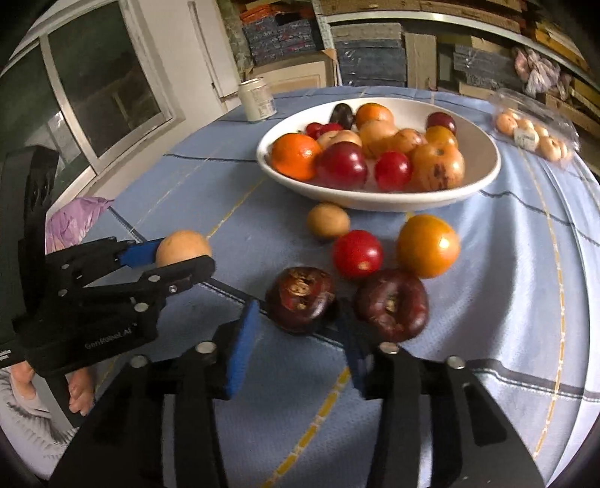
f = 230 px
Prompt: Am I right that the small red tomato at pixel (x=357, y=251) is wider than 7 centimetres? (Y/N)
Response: N

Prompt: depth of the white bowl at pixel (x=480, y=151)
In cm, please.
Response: 16.1

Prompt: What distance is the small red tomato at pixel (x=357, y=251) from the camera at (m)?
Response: 0.123

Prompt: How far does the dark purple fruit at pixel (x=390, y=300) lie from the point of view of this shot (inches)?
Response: 4.1

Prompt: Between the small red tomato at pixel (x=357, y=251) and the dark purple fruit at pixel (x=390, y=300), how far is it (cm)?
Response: 3.3

